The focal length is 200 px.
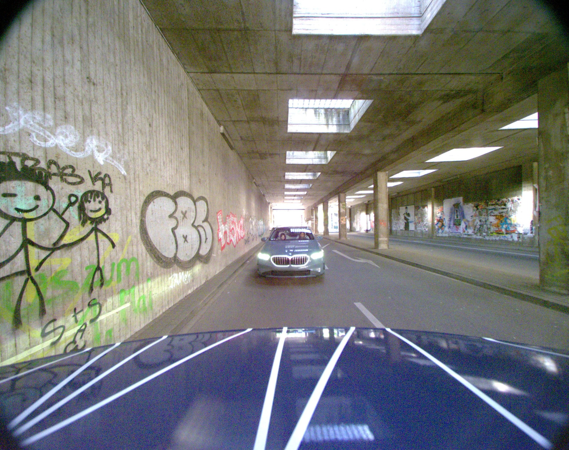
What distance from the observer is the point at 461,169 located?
12.8 m

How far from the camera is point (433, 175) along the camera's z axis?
14286 mm

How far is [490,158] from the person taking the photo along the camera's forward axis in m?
10.5

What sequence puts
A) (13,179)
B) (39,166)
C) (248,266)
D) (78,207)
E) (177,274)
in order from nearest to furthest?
(13,179) < (39,166) < (78,207) < (177,274) < (248,266)

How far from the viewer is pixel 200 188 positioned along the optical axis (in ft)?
17.0

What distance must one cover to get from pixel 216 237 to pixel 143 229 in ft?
10.9

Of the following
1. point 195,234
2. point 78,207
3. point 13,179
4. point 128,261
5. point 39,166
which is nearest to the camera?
point 13,179

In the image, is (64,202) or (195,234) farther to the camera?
(195,234)

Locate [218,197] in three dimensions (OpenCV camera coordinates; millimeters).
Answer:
(-2224, -979, 6642)

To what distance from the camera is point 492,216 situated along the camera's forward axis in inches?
504

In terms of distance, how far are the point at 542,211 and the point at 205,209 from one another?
729cm

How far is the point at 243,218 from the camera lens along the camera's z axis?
10.7 meters

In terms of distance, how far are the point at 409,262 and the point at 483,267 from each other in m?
2.31

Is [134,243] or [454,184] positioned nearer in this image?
[134,243]

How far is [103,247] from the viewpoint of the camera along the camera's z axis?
2364 millimetres

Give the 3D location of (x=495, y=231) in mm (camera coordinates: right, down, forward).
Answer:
(13285, 292, 12667)

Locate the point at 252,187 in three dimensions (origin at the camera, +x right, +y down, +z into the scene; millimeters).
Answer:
(-2316, -2757, 13873)

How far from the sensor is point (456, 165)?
11752 mm

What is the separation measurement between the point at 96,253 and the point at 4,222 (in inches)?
32.0

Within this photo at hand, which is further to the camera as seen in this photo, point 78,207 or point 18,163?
point 78,207

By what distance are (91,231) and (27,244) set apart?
572mm

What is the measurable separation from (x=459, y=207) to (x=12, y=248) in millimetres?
20578

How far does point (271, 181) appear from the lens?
15.0 metres
